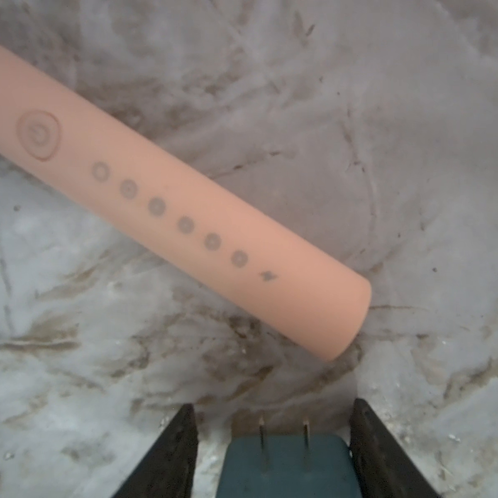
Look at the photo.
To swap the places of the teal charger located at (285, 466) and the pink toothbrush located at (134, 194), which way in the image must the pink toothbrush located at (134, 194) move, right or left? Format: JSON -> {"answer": "right"}
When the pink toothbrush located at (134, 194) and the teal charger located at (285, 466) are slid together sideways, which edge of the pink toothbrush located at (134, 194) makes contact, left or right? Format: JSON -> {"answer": "right"}
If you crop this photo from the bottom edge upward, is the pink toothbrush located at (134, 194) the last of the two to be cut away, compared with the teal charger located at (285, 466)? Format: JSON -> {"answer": "yes"}
